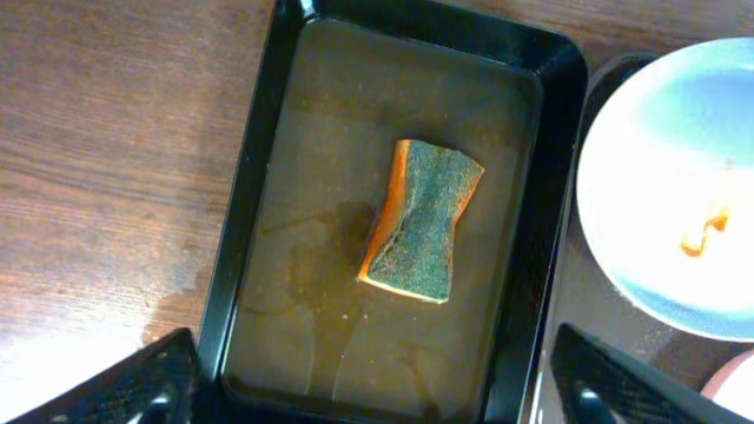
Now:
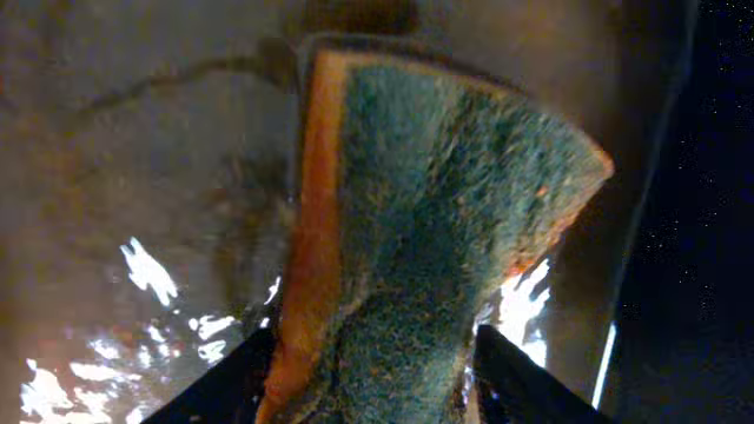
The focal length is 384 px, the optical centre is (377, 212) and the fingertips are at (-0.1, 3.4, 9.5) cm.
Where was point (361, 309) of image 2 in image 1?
[411, 212]
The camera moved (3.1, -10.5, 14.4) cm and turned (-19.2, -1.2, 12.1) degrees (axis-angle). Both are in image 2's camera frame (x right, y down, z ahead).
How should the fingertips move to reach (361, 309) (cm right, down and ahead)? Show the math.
In image 1: (411, 212)
Lens distortion: small
Without the rotation = (411, 212) rotated by (19.2, 1.2, -12.1) degrees = (406, 70)
Parallax in y = 70 - 309 = -239 px
Pixels from centre = 70 - 212 = -142 px
Depth = (focal length * move down - pixels from centre * move ahead) / parallax = (384 * (-10.5) - (-142) * 14.4) / (-239) = (-4032 - (-2044.8)) / (-239) = -1987.2 / (-239) = 8.3 cm
Right of the camera = (x - centre x) * depth / focal length = (361 - 377) * 8.3 / 384 = -0.3 cm
Down from the camera = (y - centre y) * depth / focal length = (309 - 212) * 8.3 / 384 = 2.1 cm
Offset = (right, down, depth) - fingertips = (-0.3, 2.1, 8.3) - (-0.1, 3.4, 9.5) = (-0.2, -1.3, -1.2) cm
Between the fingers? maybe
